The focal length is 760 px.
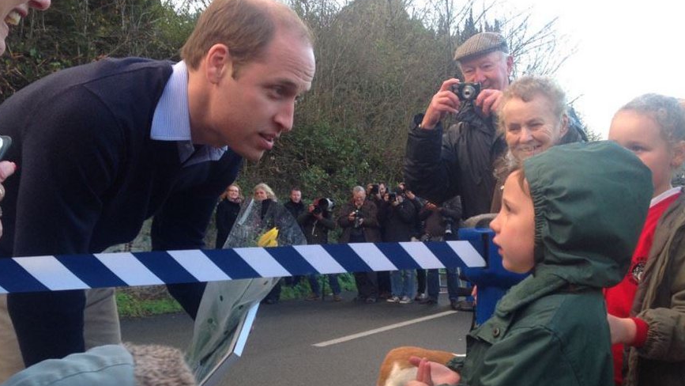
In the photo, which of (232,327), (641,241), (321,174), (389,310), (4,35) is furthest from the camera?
(321,174)

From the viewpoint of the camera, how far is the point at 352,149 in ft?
62.0

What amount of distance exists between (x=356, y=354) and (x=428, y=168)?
479cm

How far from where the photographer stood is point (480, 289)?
275cm

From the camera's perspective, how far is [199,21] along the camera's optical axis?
2528 mm

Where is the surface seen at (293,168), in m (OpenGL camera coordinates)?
(-1.11, 0.55, -17.20)

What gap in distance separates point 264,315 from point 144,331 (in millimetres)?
2384

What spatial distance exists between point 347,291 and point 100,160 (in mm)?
13803

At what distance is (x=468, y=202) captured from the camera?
3.63 metres

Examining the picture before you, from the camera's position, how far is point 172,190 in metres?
2.67

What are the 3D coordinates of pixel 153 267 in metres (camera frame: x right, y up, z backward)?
(-0.64, -0.25, -2.56)

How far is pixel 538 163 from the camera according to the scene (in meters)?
2.05

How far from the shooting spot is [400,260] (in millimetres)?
3064

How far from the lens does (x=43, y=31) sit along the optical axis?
10966mm

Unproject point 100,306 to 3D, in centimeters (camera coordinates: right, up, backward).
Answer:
(-86, -41, -271)

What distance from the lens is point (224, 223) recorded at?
12029mm

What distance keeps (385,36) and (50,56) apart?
12.0 meters

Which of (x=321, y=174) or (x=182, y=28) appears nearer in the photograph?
(x=182, y=28)

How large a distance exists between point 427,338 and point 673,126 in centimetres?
675

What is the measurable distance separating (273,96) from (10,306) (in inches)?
39.5

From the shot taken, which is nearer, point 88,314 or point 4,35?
point 4,35

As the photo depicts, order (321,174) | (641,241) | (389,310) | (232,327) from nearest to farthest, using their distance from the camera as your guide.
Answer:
(232,327) → (641,241) → (389,310) → (321,174)

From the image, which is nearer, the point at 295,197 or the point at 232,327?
the point at 232,327
